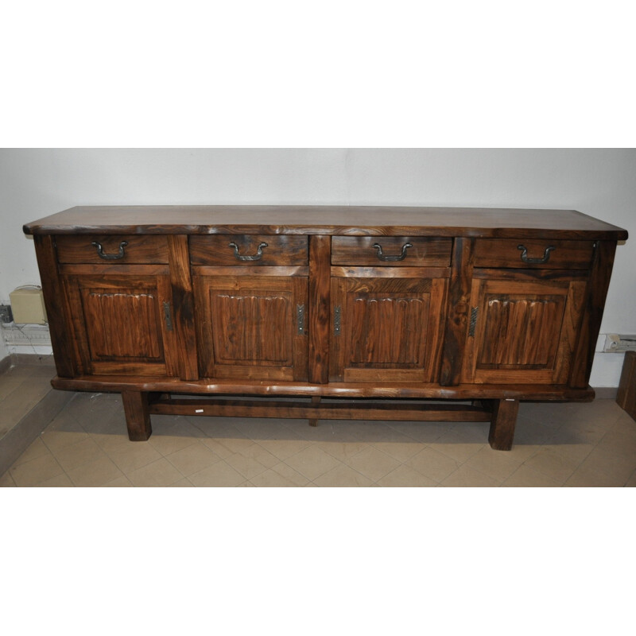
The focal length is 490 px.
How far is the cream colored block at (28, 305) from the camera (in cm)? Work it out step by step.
Edges: (28, 285), (28, 324)
Real span ≈ 21.9 cm
Span in pixels = 324 − 285 = 39 px
Distance = focal length × real span ÷ span in pixels = 490 × 21.9 ÷ 39 = 275.2 cm
